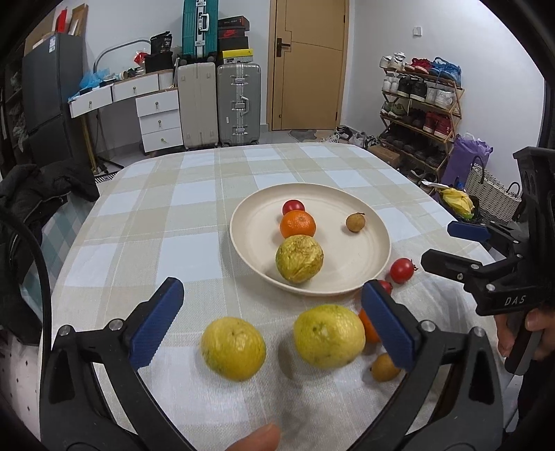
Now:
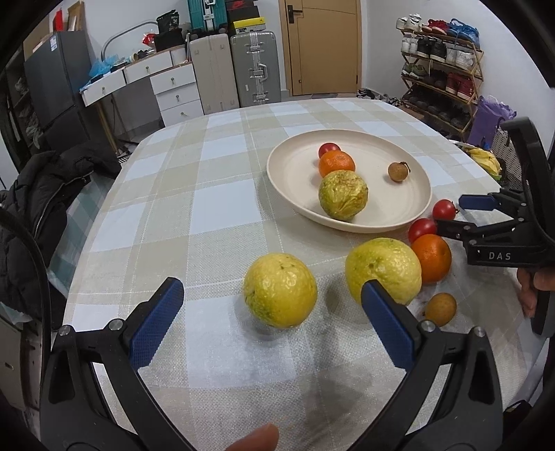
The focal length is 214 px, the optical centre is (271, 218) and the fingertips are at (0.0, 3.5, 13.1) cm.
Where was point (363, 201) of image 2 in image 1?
[317, 267]
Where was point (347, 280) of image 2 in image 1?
[294, 339]
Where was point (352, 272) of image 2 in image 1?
[298, 333]
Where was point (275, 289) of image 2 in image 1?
[226, 351]
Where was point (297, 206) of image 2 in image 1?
[254, 269]
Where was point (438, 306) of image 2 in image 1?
[383, 364]
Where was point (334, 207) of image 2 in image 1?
[288, 273]
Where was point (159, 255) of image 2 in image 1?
[128, 300]
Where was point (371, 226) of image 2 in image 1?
[322, 292]
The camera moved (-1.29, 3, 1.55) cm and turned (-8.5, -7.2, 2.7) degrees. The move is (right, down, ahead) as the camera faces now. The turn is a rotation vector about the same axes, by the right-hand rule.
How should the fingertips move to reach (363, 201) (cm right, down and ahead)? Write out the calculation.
In image 1: (317, 267)
Lens distortion: too large to triangulate
Depth ≈ 17.7 cm
Right of the camera ≈ 8.1 cm
Down from the camera ≈ -1.5 cm
Offset = (right, down, depth) − fingertips = (8.1, -1.5, 17.7) − (0.0, 3.5, 13.1) = (8.1, -5.0, 4.6) cm
If I closed now, would that point be between the fingertips? no
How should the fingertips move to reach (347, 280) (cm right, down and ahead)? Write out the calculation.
In image 1: (294, 339)
Lens distortion: too large to triangulate
Depth ≈ 13.7 cm
Right of the camera ≈ 5.2 cm
Down from the camera ≈ 4.3 cm
Offset = (right, down, depth) − fingertips = (5.2, 4.3, 13.7) − (0.0, 3.5, 13.1) = (5.2, 0.8, 0.6) cm
If I closed now, would that point be between the fingertips? no
